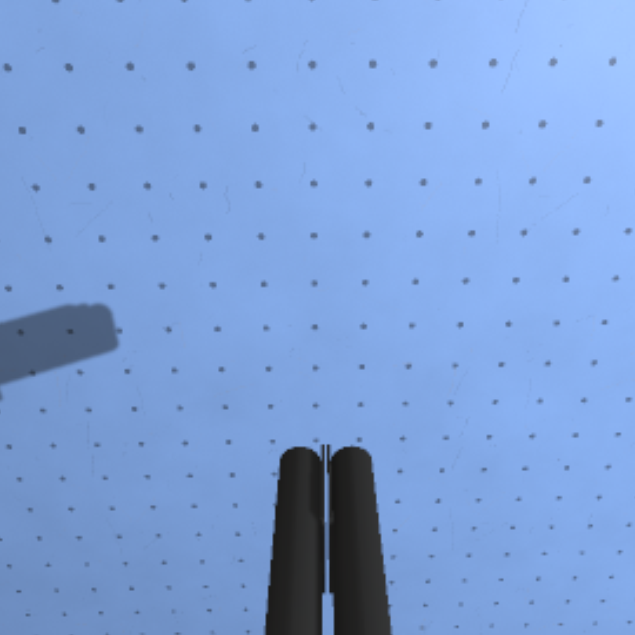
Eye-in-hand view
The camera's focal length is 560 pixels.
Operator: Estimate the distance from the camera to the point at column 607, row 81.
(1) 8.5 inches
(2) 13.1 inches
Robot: 1
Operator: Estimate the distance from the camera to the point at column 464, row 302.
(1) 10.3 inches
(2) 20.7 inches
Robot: 1
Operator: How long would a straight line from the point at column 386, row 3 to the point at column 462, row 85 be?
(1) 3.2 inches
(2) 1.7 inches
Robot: 2
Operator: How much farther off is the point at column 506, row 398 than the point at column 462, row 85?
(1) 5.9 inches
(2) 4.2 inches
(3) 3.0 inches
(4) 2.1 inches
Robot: 3
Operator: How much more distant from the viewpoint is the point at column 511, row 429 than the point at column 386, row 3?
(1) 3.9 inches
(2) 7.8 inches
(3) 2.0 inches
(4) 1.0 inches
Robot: 1
